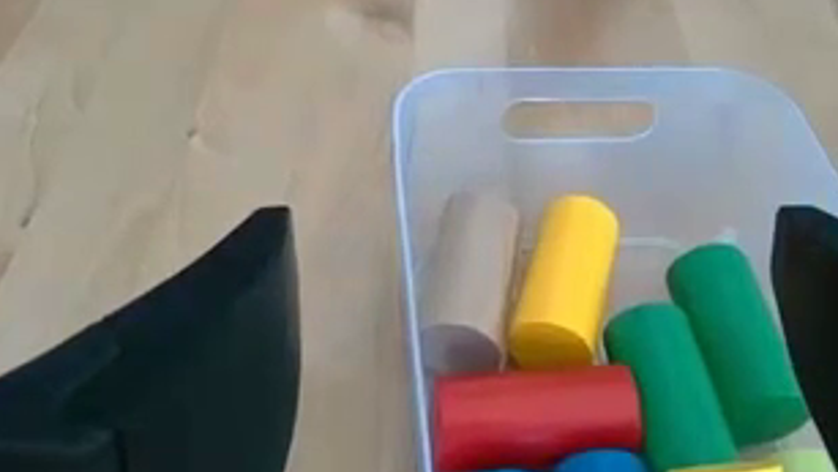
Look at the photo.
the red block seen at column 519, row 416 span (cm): 6.2
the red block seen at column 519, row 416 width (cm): 2.7
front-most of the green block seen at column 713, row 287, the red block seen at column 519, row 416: red block
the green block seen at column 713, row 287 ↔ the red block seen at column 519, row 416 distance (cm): 8.7
